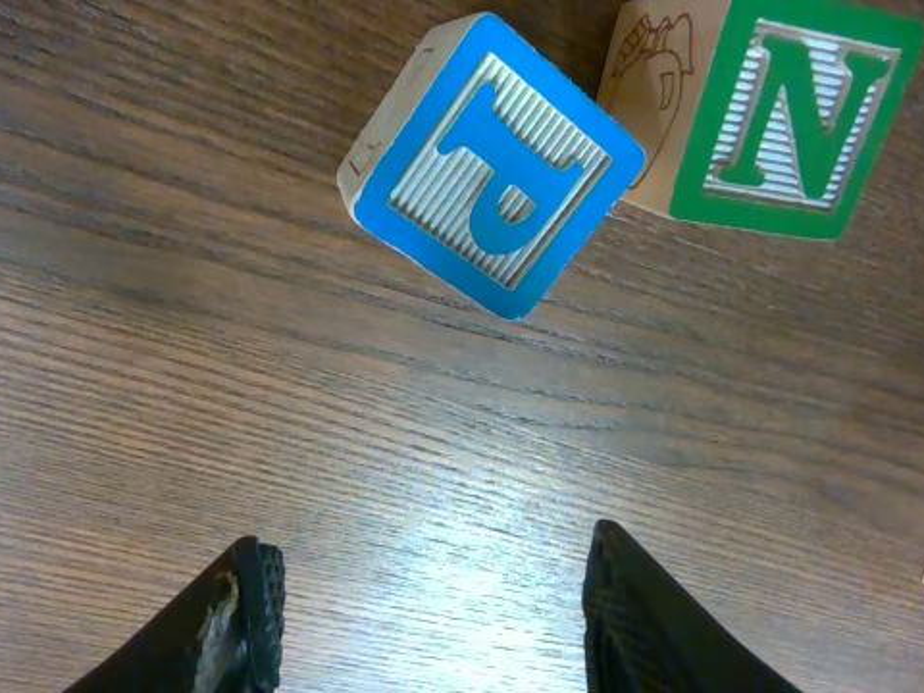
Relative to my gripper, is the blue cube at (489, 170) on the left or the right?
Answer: right
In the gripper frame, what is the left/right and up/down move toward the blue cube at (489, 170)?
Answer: right by 11 mm, up by 57 mm
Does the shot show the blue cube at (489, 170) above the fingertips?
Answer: yes
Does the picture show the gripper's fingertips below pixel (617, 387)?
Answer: yes
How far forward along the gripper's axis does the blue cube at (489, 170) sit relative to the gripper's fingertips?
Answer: 12 mm
